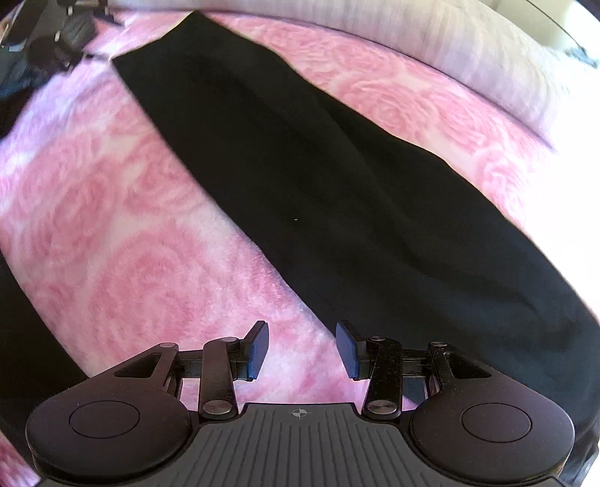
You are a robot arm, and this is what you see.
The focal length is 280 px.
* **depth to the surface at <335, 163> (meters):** 0.266
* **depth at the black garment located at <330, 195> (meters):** 0.255
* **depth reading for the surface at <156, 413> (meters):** 0.051
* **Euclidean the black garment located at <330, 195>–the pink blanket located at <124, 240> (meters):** 0.195
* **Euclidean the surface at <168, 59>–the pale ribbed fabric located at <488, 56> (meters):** 0.507
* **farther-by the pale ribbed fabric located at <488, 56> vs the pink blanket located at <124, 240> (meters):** 0.059
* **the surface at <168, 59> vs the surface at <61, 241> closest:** surface at <61, 241>
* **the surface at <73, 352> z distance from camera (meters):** 0.180
